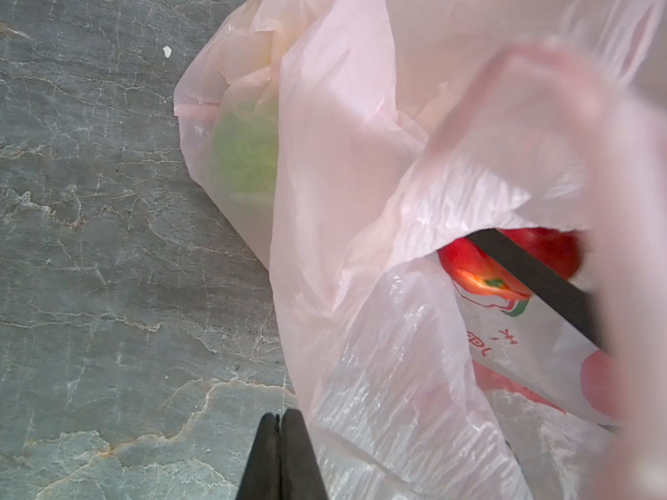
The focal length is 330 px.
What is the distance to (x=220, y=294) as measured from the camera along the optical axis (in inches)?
8.76

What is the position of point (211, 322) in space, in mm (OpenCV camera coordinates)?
(-83, 46, 215)

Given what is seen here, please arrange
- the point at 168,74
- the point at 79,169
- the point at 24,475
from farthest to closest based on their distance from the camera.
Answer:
1. the point at 168,74
2. the point at 79,169
3. the point at 24,475

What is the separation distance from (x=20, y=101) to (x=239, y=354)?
0.215m

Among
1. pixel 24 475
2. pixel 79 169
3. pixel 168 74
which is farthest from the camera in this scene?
pixel 168 74

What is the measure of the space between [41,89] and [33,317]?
145mm

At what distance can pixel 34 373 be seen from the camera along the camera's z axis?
162mm

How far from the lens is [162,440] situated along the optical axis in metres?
0.185

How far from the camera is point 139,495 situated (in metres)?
0.173

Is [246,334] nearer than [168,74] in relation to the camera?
Yes

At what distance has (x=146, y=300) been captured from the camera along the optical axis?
19.8 centimetres

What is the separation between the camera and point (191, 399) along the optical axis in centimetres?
19.7

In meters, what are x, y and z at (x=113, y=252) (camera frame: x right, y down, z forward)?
(-0.143, 0.002, 0.195)

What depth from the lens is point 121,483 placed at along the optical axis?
0.558 ft

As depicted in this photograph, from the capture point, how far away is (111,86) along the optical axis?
0.221 metres

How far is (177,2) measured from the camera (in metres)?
0.265

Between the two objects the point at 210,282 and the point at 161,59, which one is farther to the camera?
the point at 161,59

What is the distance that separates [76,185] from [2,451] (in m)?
0.145

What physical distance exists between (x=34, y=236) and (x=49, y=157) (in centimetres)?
5.1

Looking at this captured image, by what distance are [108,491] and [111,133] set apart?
210mm

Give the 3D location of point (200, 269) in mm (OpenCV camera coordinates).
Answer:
(-94, 13, 220)

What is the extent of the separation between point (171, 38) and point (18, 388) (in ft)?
0.839
